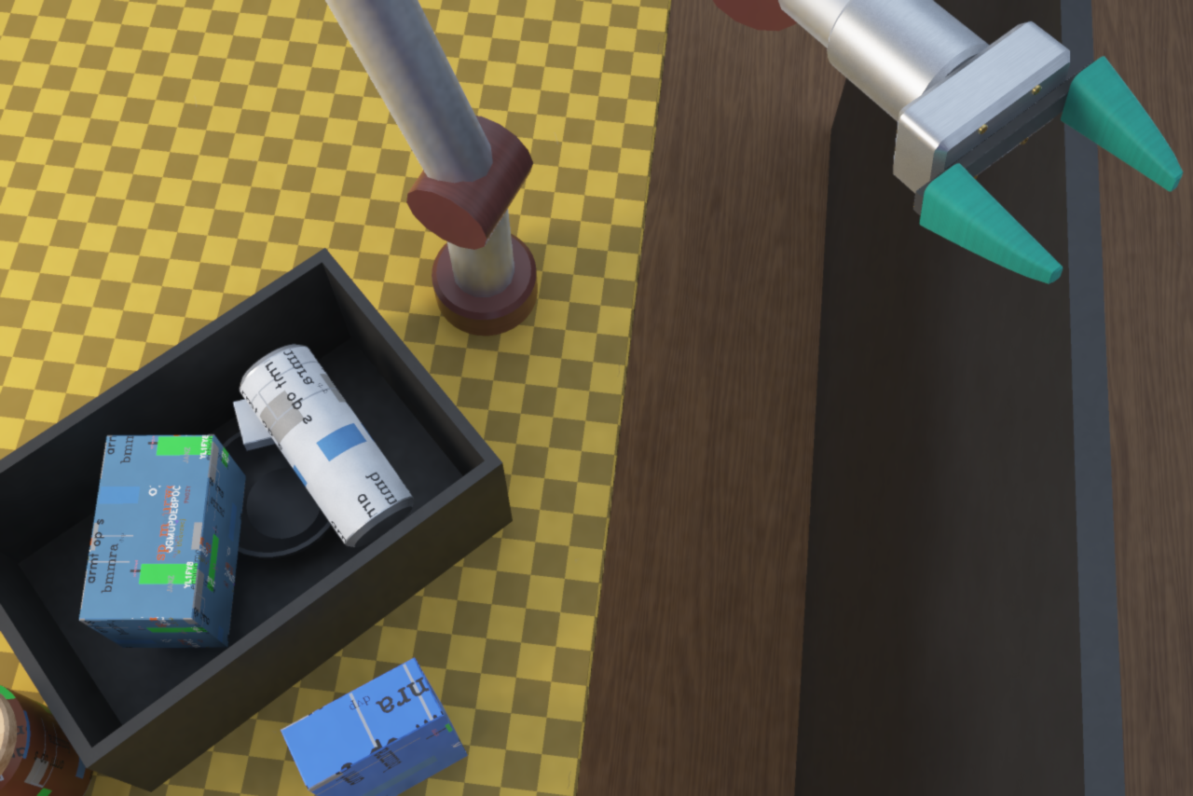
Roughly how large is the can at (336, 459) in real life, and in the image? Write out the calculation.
Physical size ≈ 13.9 cm
Endpoints: (265, 356), (386, 531)
Size in pixels = sqrt((386 - 265)^2 + (531 - 356)^2) = 213 px
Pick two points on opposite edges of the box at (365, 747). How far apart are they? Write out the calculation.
Physical size ≈ 8.4 cm
Endpoints: (304, 781), (442, 706)
Size in pixels = sqrt((442 - 304)^2 + (781 - 706)^2) = 157 px
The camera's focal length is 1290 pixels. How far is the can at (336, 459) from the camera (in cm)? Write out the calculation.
Distance = focal length * physical size / size in pixels = 1290 * 13.9 / 213 = 84.2 cm
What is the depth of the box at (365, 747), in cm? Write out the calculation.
Distance = focal length * physical size / size in pixels = 1290 * 8.4 / 157 = 69.0 cm
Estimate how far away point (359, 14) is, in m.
0.707
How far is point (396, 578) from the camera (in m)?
0.854
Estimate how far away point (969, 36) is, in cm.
62.7
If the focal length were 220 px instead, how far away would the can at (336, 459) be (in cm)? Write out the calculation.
Distance = focal length * physical size / size in pixels = 220 * 13.9 / 213 = 14.4 cm
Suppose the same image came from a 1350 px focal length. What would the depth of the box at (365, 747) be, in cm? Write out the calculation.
Distance = focal length * physical size / size in pixels = 1350 * 8.4 / 157 = 72.2 cm
